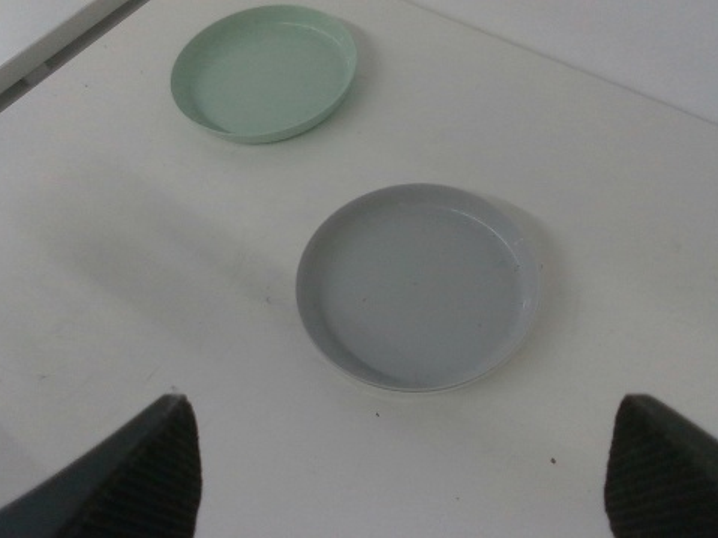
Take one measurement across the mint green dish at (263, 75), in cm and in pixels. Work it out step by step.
Physical size ≈ 18.4 cm
Edges: (171, 74), (353, 74)
Apparent size = 353 − 171 = 182 px
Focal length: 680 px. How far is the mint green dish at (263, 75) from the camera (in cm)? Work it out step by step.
Depth = focal length × physical size / apparent size = 680 × 18.4 / 182 = 68.7 cm
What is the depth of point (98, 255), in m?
0.58
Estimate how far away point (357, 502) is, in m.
0.45
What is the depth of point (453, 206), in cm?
57.2
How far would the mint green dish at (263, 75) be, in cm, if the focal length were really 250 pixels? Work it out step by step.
Depth = focal length × physical size / apparent size = 250 × 18.4 / 182 = 25.3 cm
